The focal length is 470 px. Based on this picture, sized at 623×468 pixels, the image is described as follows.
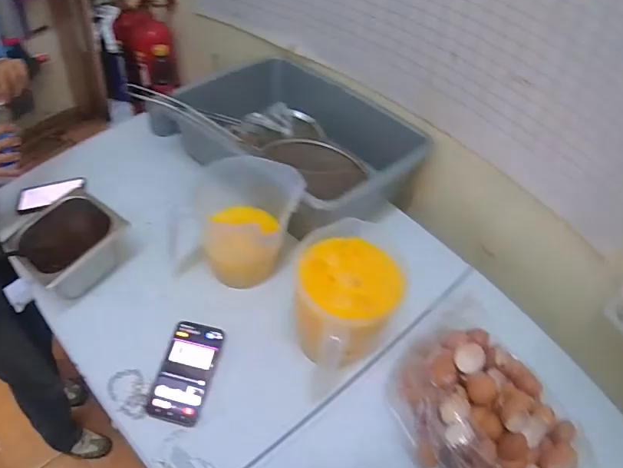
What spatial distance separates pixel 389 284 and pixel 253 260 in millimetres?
232

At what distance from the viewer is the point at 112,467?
1.279m

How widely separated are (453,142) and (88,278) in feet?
2.346

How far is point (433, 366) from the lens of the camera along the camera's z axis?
0.625m

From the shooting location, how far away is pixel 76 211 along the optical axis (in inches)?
30.31

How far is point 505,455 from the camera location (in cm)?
54.1

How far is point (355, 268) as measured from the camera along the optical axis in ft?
2.106

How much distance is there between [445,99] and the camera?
848mm

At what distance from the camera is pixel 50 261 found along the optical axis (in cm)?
72.3

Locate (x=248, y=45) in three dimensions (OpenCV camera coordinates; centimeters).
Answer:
(-14.0, -48.0, 112.5)

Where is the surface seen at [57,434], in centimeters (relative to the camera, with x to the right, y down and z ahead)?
(-75.6, 58.8, 117.4)

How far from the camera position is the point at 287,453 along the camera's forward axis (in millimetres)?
597

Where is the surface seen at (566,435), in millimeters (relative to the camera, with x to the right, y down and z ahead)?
(394, 270, 583)

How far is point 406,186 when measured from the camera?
3.264 ft
